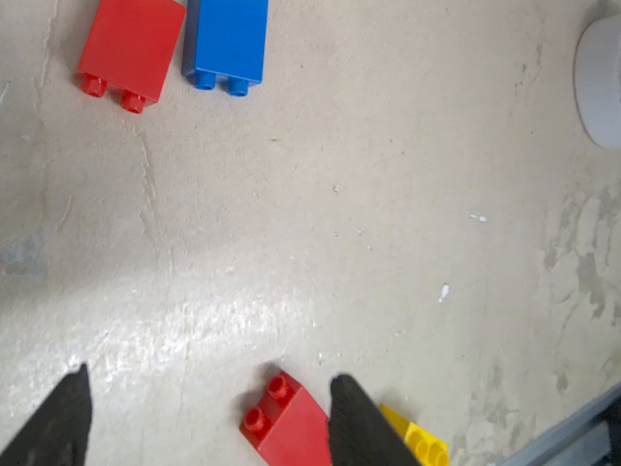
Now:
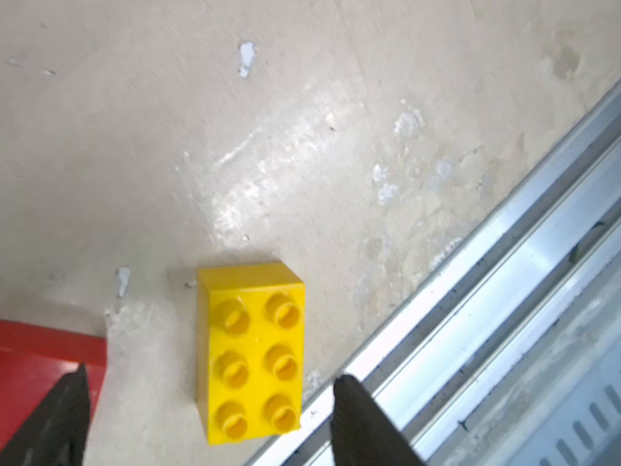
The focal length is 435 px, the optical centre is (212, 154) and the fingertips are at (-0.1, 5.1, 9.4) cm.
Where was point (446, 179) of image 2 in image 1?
[499, 420]
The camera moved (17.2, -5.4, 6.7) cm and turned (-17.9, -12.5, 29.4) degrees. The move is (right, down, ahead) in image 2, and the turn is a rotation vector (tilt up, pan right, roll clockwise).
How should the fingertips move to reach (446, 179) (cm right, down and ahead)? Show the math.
In image 1: (499, 420)
Lens distortion: small
With the camera's turn undone = (499, 420) rotated by (17.9, 12.5, -29.4) degrees = (701, 88)
Disparity in x = 701 - 446 = 255 px
Pixels from centre = 701 - 212 = 489 px
Depth = (focal length * move right - pixels from centre * move ahead) / disparity = (435 * 17.2 - 489 * 6.7) / 255 = (7482 - 3276.3) / 255 = 4205.7 / 255 = 16.5 cm
Right of the camera = (x - centre x) * depth / focal length = (446 - 212) * 16.5 / 435 = 8.9 cm
Down from the camera = (y - centre y) * depth / focal length = (179 - 154) * 16.5 / 435 = 0.9 cm
Offset = (right, down, depth) - fingertips = (8.9, 0.9, 16.5) - (-0.1, 5.1, 9.4) = (9.0, -4.2, 7.1) cm
Between the fingers? no
